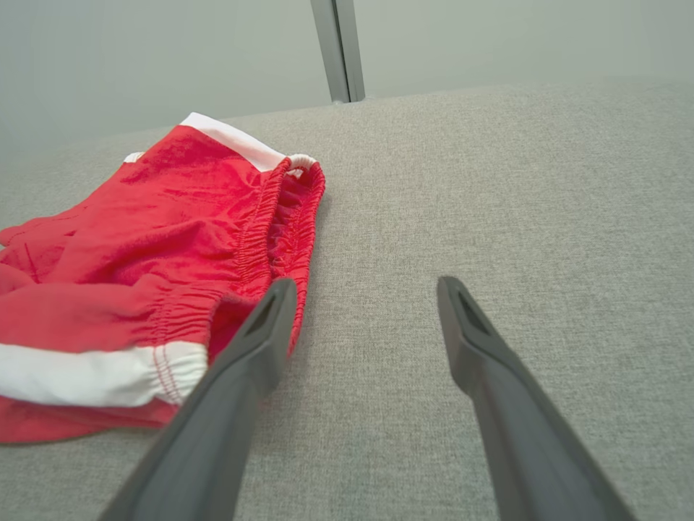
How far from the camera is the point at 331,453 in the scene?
6.10 inches

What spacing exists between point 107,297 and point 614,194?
11.56 inches

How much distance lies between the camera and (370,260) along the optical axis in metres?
0.219

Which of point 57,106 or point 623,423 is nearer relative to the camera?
point 623,423

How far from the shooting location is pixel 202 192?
0.270 meters

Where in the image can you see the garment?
(129, 275)

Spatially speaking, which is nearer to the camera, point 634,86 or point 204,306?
point 204,306

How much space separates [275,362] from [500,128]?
0.999ft

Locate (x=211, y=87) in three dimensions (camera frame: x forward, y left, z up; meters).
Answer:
(0.765, 0.291, 0.373)

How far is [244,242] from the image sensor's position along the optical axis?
214mm

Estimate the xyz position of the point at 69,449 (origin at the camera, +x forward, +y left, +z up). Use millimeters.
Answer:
(175, 139, -94)

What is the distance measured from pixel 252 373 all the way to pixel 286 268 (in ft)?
0.434

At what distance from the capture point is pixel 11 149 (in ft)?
3.026

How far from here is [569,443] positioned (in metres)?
0.059

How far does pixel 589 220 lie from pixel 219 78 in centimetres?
77.1

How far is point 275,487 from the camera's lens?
0.497 feet

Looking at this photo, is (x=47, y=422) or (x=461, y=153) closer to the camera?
(x=47, y=422)

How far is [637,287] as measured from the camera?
0.592ft
